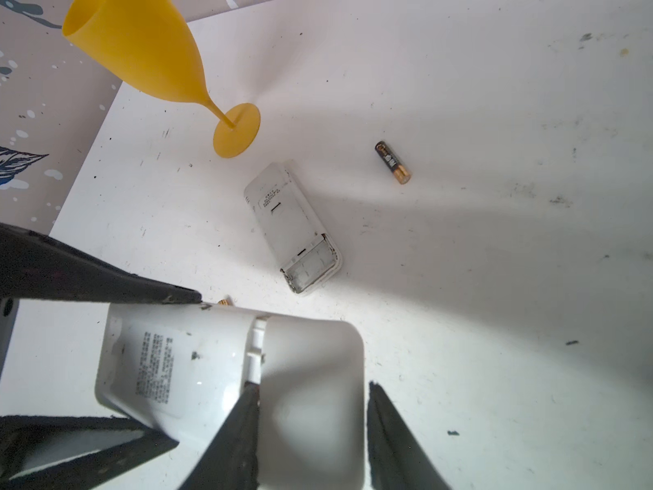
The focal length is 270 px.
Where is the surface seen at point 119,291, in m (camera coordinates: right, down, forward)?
(-0.080, 0.017, 0.102)

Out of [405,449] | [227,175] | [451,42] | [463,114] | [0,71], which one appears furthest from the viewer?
[0,71]

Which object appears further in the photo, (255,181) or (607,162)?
(255,181)

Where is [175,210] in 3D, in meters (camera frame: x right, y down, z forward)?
(-0.201, -0.044, 0.355)

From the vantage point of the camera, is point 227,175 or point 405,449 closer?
point 405,449

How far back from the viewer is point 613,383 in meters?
0.160

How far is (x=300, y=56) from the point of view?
0.336 meters

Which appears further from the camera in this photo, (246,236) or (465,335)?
(246,236)

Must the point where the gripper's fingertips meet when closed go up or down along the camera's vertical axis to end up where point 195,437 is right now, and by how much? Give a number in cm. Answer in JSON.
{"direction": "down", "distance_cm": 2.1}

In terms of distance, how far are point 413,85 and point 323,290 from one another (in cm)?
19.8

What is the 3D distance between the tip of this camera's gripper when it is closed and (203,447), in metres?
0.049

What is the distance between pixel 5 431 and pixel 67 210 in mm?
527

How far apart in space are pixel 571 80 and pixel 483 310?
0.564 ft

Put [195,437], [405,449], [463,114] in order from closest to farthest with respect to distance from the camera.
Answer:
[405,449], [195,437], [463,114]

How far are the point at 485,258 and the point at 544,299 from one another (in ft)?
0.131

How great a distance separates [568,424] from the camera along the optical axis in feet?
0.532

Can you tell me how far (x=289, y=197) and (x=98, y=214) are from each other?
1.246 ft

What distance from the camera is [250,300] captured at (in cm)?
26.9

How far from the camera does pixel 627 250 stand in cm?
17.2

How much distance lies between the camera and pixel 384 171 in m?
0.249

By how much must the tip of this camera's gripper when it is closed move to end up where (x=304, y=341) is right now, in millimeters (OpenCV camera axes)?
(-2, -18, 2)

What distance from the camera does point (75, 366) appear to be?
35.3cm

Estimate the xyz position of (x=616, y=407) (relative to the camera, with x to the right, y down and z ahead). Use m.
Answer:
(0.156, 0.082, 0.157)

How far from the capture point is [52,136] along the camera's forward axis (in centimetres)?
50.9

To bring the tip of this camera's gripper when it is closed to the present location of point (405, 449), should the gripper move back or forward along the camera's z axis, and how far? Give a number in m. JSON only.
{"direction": "back", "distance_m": 0.027}

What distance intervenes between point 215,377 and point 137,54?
0.813 feet

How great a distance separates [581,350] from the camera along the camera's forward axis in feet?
0.551
